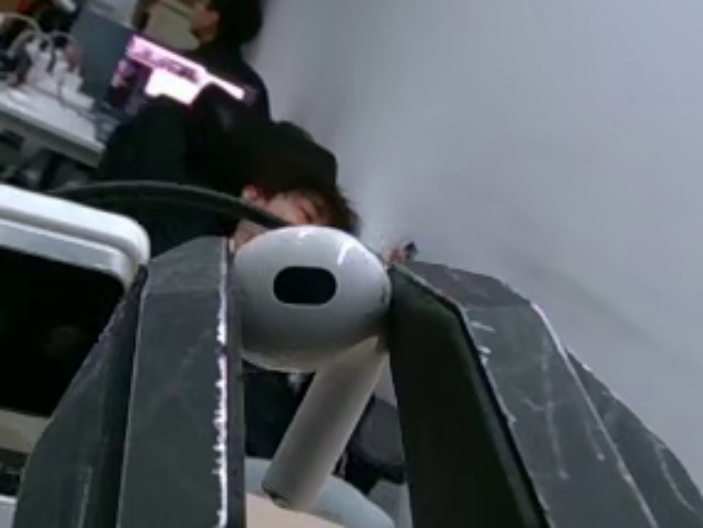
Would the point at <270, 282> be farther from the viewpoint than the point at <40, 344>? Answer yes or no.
No.
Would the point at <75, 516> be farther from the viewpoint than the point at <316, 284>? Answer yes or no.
No.
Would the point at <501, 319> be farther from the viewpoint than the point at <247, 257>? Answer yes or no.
No.
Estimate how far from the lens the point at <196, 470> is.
About 62 mm.
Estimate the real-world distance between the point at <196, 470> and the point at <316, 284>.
About 38 mm.
